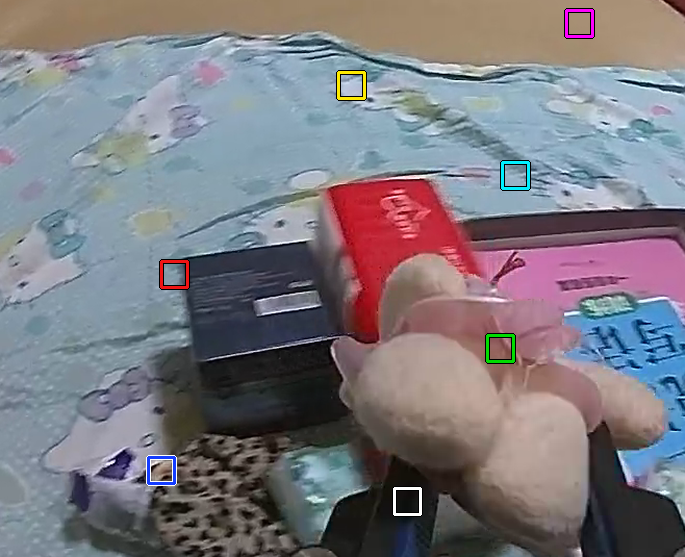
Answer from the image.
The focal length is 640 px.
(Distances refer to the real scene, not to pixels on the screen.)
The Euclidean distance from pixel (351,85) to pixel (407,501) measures 53.8 cm.
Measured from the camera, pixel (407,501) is 8.8 cm away.
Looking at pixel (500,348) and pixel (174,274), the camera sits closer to pixel (500,348).
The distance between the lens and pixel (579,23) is 77.5 cm.
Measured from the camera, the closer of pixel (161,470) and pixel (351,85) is pixel (161,470).
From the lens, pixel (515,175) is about 52.1 cm away.
